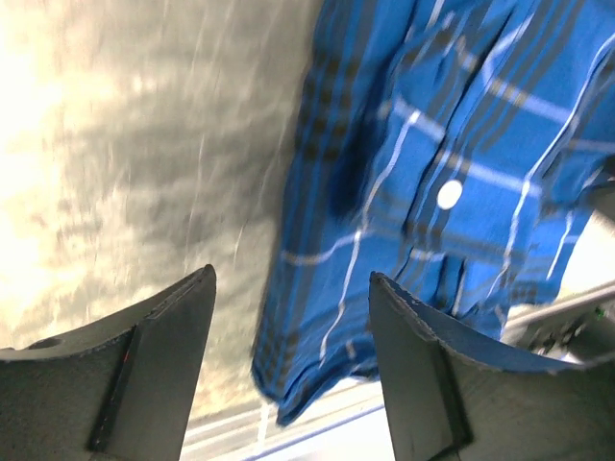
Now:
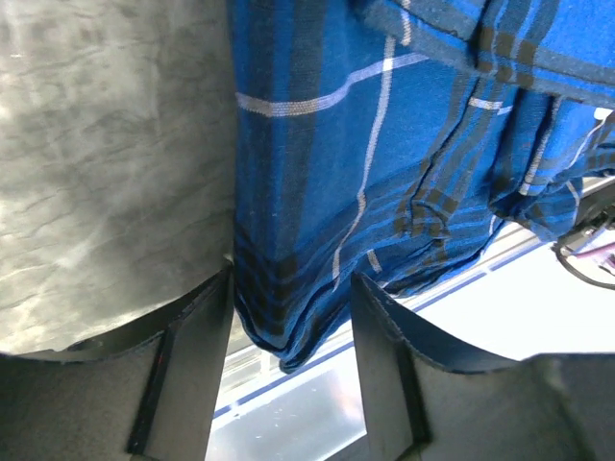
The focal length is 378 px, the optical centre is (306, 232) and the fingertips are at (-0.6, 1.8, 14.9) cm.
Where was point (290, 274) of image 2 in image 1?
[294, 344]
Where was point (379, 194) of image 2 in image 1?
[353, 304]
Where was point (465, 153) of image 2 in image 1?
[412, 281]
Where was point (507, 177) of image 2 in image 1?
[445, 299]
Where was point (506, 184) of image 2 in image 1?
[445, 303]
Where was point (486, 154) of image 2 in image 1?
[427, 283]
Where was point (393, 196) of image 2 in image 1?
[363, 305]
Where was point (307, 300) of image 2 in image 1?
[302, 369]
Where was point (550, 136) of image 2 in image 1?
[465, 277]
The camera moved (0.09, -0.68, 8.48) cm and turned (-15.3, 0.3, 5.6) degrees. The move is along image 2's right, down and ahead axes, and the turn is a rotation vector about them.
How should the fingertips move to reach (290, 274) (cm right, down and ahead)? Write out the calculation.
Same point in image 1: (294, 344)
Lens distortion: small
Without the rotation = (294, 344) rotated by (15.3, -0.3, -5.6) degrees = (298, 241)
Disparity in y = 241 - 274 = -33 px
Pixels from centre = 241 - 232 = 9 px
Depth = (focal length * move down - pixels from centre * move ahead) / disparity = (378 * (-0.68) - 9 * 8.48) / (-33) = (-257.04 - 76.32) / (-33) = -333.36 / (-33) = 10.1 cm
Right of the camera = (x - centre x) * depth / focal length = (290 - 306) * 10.1 / 378 = -0.4 cm
Down from the camera = (y - centre y) * depth / focal length = (274 - 232) * 10.1 / 378 = 1.1 cm
From the fingertips = (right, down, depth) - fingertips = (-0.4, 1.1, 10.1) - (-0.6, 1.8, 14.9) = (0.2, -0.7, -4.8) cm
Between the fingers? no
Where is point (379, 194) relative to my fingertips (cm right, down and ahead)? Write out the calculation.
Same point in image 1: (353, 304)
Lens distortion: small
Without the rotation = (353, 304) rotated by (15.3, -0.3, -5.6) degrees = (352, 198)
Disparity in x = 352 - 379 = -27 px
Pixels from centre = 352 - 306 = 46 px
Depth = (focal length * move right - pixels from centre * move ahead) / disparity = (378 * 0.09 - 46 * 8.48) / (-27) = (34.02 - 390.08) / (-27) = -356.06 / (-27) = 13.2 cm
Right of the camera = (x - centre x) * depth / focal length = (379 - 306) * 13.2 / 378 = 2.5 cm
Down from the camera = (y - centre y) * depth / focal length = (194 - 232) * 13.2 / 378 = -1.3 cm
From the fingertips = (right, down, depth) - fingertips = (2.5, -1.3, 13.2) - (-0.6, 1.8, 14.9) = (3.1, -3.1, -1.7) cm
Between the fingers? no
